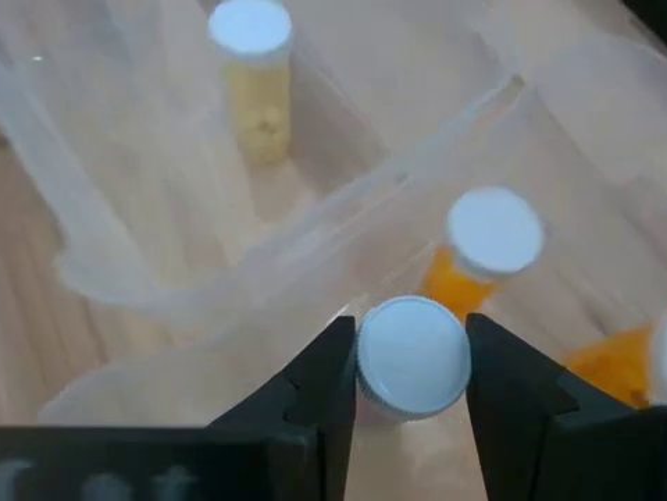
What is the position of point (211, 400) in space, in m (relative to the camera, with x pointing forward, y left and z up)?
(0.166, 0.044, -0.055)

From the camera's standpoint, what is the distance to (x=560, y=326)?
18.3cm

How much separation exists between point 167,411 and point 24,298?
0.07 m

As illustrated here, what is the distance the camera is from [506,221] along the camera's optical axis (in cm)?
12.4

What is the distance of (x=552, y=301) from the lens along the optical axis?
7.38 inches

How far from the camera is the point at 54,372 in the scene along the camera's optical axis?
0.17 m

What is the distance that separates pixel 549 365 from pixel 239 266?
138 millimetres

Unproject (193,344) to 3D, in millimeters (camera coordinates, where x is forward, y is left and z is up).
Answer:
(175, 53, -36)

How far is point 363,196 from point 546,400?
150 millimetres

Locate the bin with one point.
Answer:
[113, 272]

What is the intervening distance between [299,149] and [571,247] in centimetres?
13.2

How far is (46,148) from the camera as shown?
8.22 inches

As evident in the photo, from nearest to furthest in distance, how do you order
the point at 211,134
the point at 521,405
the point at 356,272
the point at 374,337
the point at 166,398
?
the point at 521,405, the point at 374,337, the point at 166,398, the point at 356,272, the point at 211,134

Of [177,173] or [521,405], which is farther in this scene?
[177,173]

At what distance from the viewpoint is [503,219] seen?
124mm

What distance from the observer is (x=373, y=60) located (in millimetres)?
240

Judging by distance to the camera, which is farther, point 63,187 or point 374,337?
point 63,187

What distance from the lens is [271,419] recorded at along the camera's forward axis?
0.201 feet
